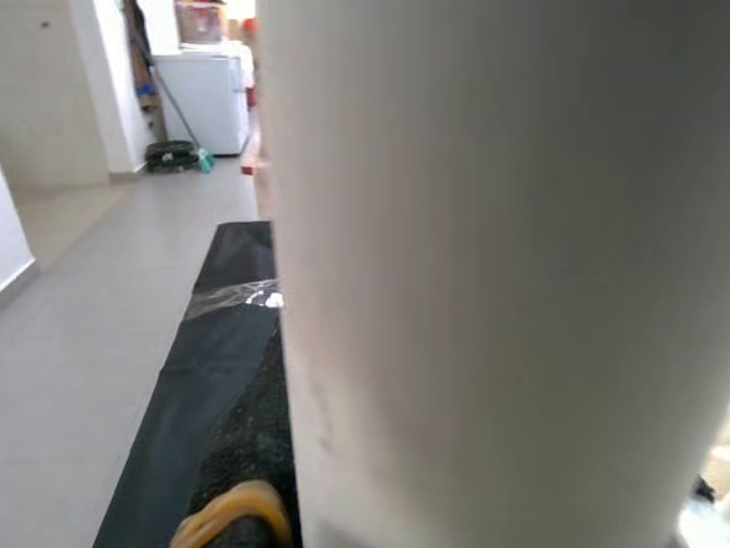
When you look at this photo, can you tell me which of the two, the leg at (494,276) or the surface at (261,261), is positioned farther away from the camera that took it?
Farther: the surface at (261,261)
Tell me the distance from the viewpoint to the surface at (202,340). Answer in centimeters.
It's 51.2 cm away.
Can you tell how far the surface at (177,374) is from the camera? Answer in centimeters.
That's 46.5 cm.
